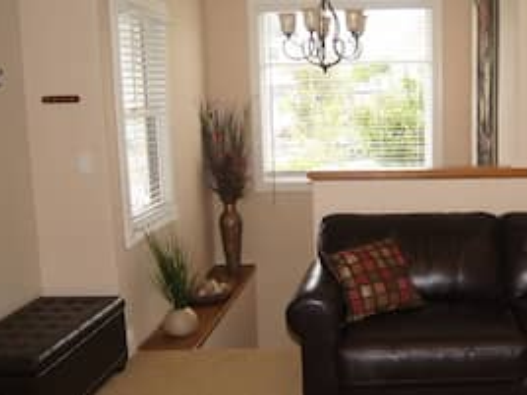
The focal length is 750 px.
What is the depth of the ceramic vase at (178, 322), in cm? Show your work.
Edges: (162, 322), (199, 322)
Real span ≈ 21.4 cm
Apparent span = 199 − 162 = 37 px
Depth = focal length × real span / apparent span = 750 × 21.4 / 37 = 433.8 cm
